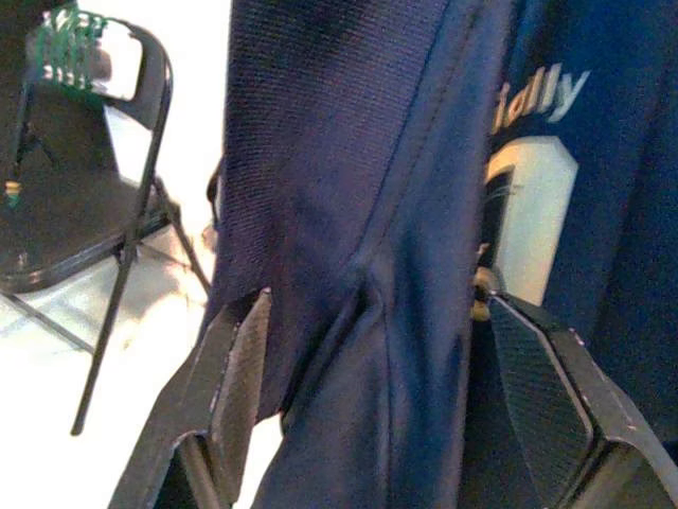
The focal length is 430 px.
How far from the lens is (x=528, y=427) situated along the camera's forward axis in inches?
3.31

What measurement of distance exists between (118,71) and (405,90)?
85.6 centimetres

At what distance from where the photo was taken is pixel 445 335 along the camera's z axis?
11.5 cm

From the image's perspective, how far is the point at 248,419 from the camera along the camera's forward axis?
84 mm

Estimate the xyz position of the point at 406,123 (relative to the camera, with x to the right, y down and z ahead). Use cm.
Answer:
(1.8, -3.3, 11.0)

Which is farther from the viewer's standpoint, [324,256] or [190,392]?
[324,256]

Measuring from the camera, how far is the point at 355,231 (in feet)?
0.40

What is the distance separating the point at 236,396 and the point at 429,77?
0.09m

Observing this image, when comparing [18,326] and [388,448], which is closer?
[388,448]

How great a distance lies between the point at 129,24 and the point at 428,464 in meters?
0.90

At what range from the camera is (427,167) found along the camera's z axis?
113mm

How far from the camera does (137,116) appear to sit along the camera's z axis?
0.79 metres

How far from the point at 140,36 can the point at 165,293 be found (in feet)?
2.04

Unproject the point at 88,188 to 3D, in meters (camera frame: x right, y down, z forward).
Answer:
(-0.527, -0.131, 0.907)

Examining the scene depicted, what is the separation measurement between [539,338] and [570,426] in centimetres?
1.7

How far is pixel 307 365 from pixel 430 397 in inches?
1.57

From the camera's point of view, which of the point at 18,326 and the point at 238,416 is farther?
the point at 18,326

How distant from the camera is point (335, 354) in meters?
0.13

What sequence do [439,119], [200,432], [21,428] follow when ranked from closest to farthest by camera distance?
[200,432]
[439,119]
[21,428]

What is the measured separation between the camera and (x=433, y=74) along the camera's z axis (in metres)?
0.10

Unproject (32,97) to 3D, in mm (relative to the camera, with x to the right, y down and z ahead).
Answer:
(-649, -326, 913)

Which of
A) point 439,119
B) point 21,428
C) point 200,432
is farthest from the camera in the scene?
point 21,428

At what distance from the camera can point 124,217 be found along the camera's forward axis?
84.0cm
